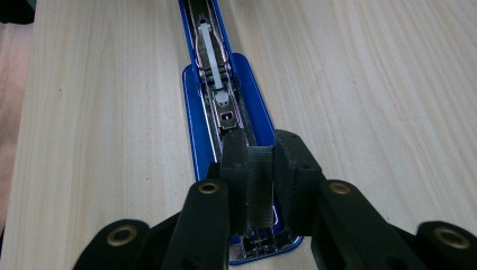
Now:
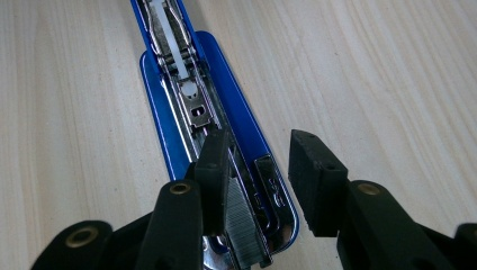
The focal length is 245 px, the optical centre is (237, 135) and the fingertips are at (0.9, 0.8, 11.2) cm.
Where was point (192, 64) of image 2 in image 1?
[227, 78]
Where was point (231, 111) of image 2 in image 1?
[254, 122]
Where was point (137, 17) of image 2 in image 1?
[187, 37]
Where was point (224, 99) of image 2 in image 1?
[250, 111]
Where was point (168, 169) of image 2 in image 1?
[194, 166]
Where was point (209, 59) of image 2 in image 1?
[241, 76]
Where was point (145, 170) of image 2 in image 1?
[174, 165]
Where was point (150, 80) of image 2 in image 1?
[189, 89]
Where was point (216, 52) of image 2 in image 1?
[247, 71]
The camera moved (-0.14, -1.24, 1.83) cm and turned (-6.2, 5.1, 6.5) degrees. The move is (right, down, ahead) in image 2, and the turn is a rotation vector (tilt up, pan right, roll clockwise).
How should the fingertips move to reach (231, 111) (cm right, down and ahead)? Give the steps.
Match in image 1: (254, 122)
Lens distortion: small
With the camera's turn undone = (254, 122) rotated by (6.2, -5.1, -6.5) degrees = (229, 95)
Disparity in y = 95 − 111 = -16 px
Pixels from centre = 95 − 135 = -40 px
Depth = (focal length × move down − pixels from centre × move ahead) ÷ disparity = (245 × (-1.24) − (-40) × 1.83) ÷ (-16) = (-303.8 − (-73.2)) ÷ (-16) = -230.6 ÷ (-16) = 14.4 cm
Right of the camera = (x − centre x) × depth ÷ focal length = (231 − 237) × 14.4 ÷ 245 = -0.4 cm
Down from the camera = (y − centre y) × depth ÷ focal length = (111 − 135) × 14.4 ÷ 245 = -1.4 cm
Offset = (right, down, depth) − fingertips = (-0.4, -1.4, 14.4) − (0.9, 0.8, 11.2) = (-1.3, -2.2, 3.2) cm
Would closing now pinch that exact spot? no
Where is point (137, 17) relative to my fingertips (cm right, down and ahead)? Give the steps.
Match in image 1: (187, 37)
Lens distortion: small
With the camera's turn undone = (187, 37) rotated by (6.2, -5.1, -6.5) degrees = (147, 10)
Disparity in x = 147 − 137 = 10 px
Pixels from centre = 147 − 237 = -90 px
Depth = (focal length × move right − pixels from centre × move ahead) ÷ disparity = (245 × (-0.14) − (-90) × 1.83) ÷ 10 = (-34.3 − (-164.7)) ÷ 10 = 130.4 ÷ 10 = 13.0 cm
Right of the camera = (x − centre x) × depth ÷ focal length = (137 − 237) × 13.0 ÷ 245 = -5.3 cm
Down from the camera = (y − centre y) × depth ÷ focal length = (17 − 135) × 13.0 ÷ 245 = -6.3 cm
Offset = (right, down, depth) − fingertips = (-5.3, -6.3, 13.0) − (0.9, 0.8, 11.2) = (-6.2, -7.1, 1.8) cm
Would closing now pinch that exact spot? no
